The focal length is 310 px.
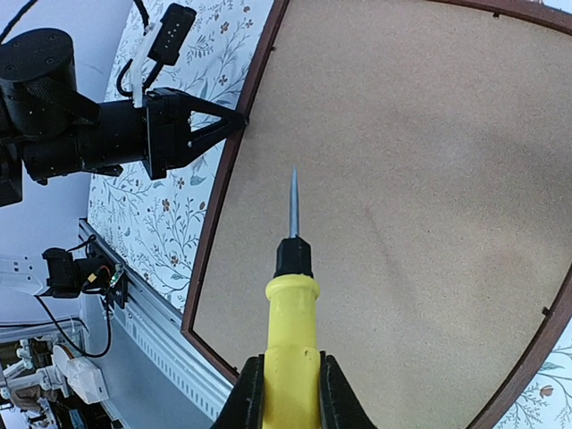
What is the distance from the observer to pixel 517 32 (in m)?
0.149

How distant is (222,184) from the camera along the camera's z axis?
1.023 feet

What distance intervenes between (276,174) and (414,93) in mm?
139

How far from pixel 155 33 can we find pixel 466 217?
0.275 metres

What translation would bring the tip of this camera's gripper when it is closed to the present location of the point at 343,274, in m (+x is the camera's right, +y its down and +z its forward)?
(0.044, -0.003, 0.144)

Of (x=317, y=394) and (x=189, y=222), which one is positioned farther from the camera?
(x=189, y=222)

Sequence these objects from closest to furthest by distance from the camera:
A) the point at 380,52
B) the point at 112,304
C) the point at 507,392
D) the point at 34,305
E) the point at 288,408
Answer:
the point at 288,408, the point at 507,392, the point at 380,52, the point at 112,304, the point at 34,305

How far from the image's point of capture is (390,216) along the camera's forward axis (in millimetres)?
216

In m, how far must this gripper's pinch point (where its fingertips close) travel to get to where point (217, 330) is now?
0.260

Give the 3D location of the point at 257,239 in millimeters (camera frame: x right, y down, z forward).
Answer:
(-28, 26, 289)

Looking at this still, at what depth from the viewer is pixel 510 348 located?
0.159m

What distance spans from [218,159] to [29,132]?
20.4 cm

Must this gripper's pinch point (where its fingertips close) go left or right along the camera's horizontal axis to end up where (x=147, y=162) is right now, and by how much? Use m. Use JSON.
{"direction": "left", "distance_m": 0.117}

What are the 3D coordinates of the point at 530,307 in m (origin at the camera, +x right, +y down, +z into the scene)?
(0.164, 0.064, 0.153)

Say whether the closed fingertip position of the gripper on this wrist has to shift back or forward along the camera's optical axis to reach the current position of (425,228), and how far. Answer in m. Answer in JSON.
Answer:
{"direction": "forward", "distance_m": 0.107}

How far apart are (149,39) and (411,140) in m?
0.223

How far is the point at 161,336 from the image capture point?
41.8cm

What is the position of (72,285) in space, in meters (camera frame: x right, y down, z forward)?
(-0.382, 0.129, 0.440)

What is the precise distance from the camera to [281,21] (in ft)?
0.893

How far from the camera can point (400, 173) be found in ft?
0.690

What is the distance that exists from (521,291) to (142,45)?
34.4 cm

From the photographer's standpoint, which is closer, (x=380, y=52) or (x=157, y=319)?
(x=380, y=52)

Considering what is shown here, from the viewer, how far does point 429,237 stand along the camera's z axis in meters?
0.199

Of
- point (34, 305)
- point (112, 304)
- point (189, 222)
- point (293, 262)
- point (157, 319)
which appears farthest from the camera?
point (34, 305)

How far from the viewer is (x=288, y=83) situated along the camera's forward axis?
26.7 centimetres

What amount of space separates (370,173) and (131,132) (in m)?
0.193
